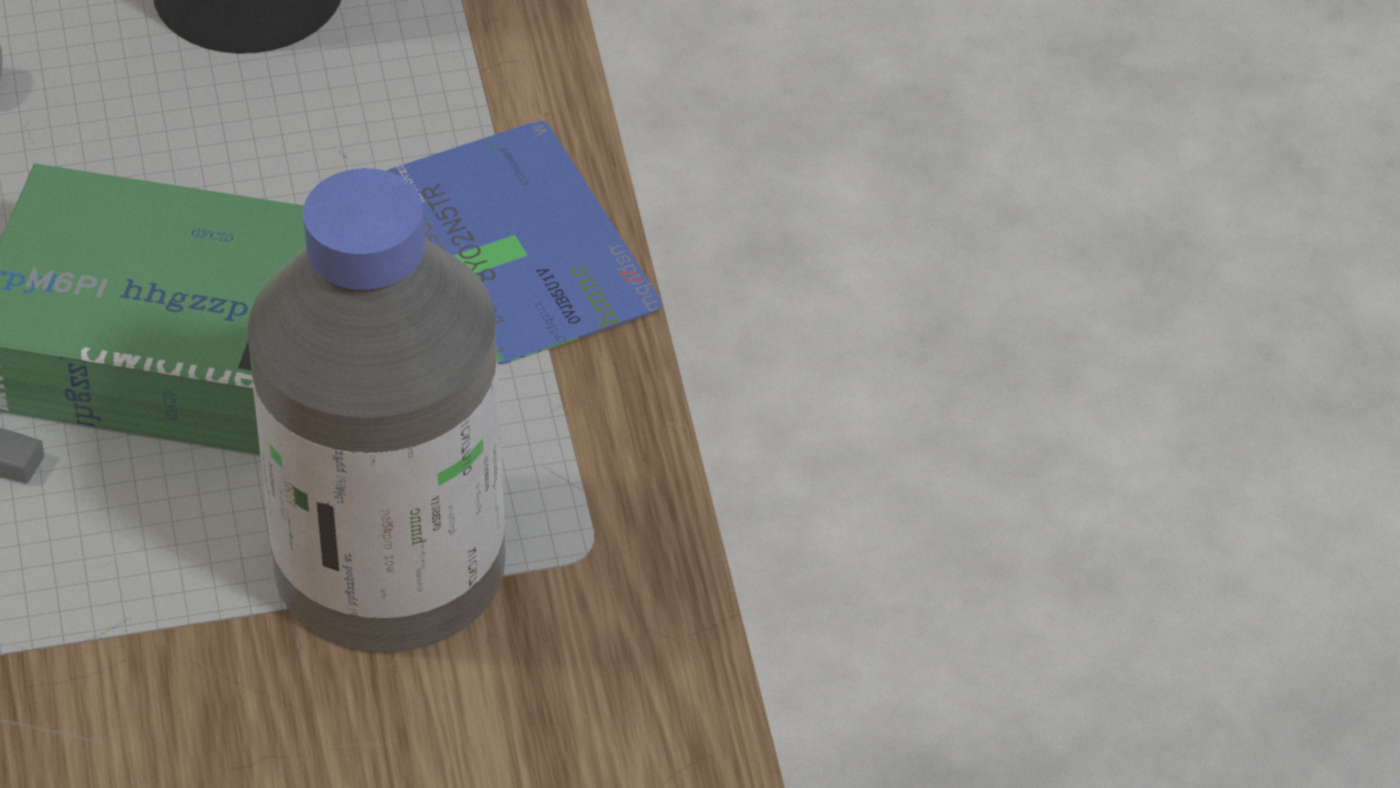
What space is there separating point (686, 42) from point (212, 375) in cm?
117.1

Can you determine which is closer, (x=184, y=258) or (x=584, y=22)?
(x=184, y=258)

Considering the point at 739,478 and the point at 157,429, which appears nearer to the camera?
the point at 157,429

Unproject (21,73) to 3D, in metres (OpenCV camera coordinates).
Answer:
(-0.208, -0.098, 1.276)

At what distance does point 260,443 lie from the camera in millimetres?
1099

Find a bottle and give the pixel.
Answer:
[378,423]

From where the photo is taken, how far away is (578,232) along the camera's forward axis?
123.1 centimetres

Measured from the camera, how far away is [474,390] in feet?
3.51

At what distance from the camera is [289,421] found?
42.04 inches

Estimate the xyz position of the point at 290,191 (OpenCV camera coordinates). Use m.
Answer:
(-0.122, -0.060, 1.243)

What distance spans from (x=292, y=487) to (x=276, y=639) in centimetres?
6.1

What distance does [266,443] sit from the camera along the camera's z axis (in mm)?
1089

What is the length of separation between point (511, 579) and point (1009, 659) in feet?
2.95

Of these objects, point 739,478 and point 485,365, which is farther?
point 739,478

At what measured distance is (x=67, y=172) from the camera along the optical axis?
1.21 m

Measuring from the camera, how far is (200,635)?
3.715 ft

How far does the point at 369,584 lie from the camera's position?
1.11 metres

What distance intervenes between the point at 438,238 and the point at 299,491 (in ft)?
0.53
